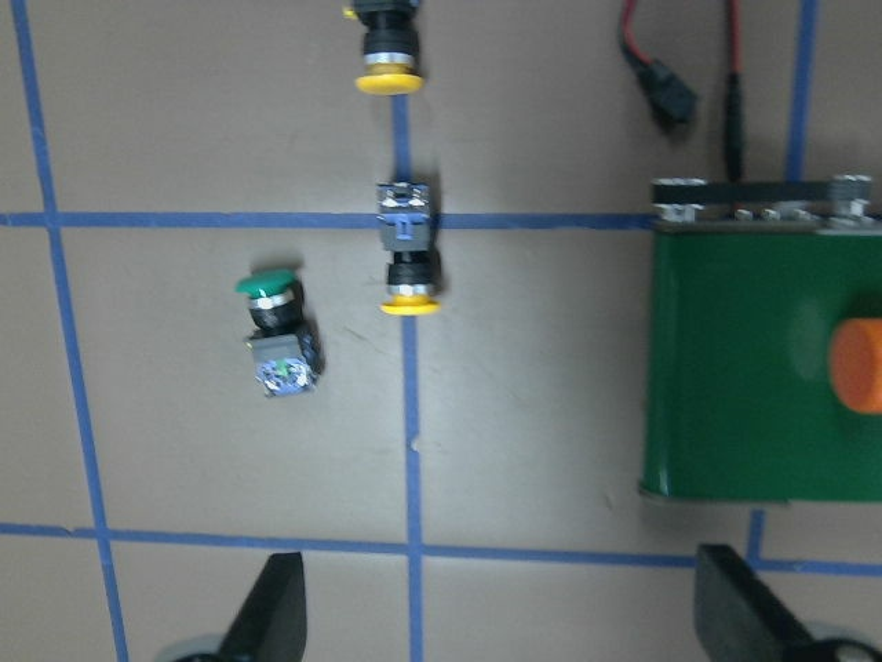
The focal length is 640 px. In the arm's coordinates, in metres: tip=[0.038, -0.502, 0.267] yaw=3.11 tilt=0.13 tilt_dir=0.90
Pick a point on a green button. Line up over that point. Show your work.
Green button: at (268, 283)
Where the gripper would land: (496, 332)
Gap right in the image: about -0.141 m
Gap up in the image: about 0.040 m
Image right, in the arm's axes = (cos(yaw), sin(yaw)) = (cos(3.11), sin(3.11)) = (-1.000, 0.032)
Image up, in the arm's axes = (-sin(yaw), cos(yaw)) = (-0.032, -1.000)
Move = gap right * image right + gap up * image up = -0.141 * (-1.000, 0.032) + 0.040 * (-0.032, -1.000) = (0.140, -0.045) m
New position = tip + move = (0.038, -0.502) + (0.140, -0.045) = (0.178, -0.547) m
Length of the move = sqrt(0.140^2 + (-0.045)^2) = 0.147 m
Already lined up (within 0.02 m)? 0.147 >= 0.02, so no
